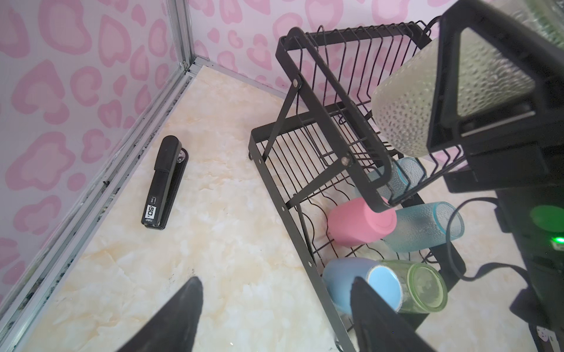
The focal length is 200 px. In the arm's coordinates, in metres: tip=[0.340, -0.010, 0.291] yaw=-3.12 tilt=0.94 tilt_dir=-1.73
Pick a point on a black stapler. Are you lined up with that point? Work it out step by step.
Black stapler: pixel (171, 162)
Spot straight below the gripper: (233, 281)
Gap right in the picture ~ -0.122 m
Gap up in the picture ~ 0.172 m
Picture right, in the arm's axes = (cos(yaw), sin(yaw)) = (cos(-3.12), sin(-3.12)) = (-1.000, -0.022)
Picture up, in the arm's axes = (-sin(yaw), cos(yaw)) = (0.022, -1.000)
Move = gap right * picture right + gap up * picture up = -0.122 * (-1.000, -0.022) + 0.172 * (0.022, -1.000) = (0.126, -0.169) m
Target = tip + move = (0.340, -0.010) + (0.126, -0.169) = (0.466, -0.179) m
Distance to move = sqrt(0.126**2 + (-0.169)**2) = 0.211 m
Lined up (within 0.02 m)? 0.211 >= 0.02, so no
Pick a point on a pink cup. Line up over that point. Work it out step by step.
Pink cup: pixel (357, 226)
Spot straight below the gripper: (233, 281)
Gap right in the picture ~ 0.185 m
Gap up in the picture ~ 0.073 m
Picture right, in the arm's axes = (cos(yaw), sin(yaw)) = (cos(-3.12), sin(-3.12)) = (-1.000, -0.022)
Picture up, in the arm's axes = (-sin(yaw), cos(yaw)) = (0.022, -1.000)
Move = gap right * picture right + gap up * picture up = 0.185 * (-1.000, -0.022) + 0.073 * (0.022, -1.000) = (-0.183, -0.077) m
Target = tip + move = (0.340, -0.010) + (-0.183, -0.077) = (0.157, -0.087) m
Distance to move = sqrt((-0.183)**2 + (-0.077)**2) = 0.199 m
Lined up already (within 0.02 m)? 0.199 >= 0.02, so no
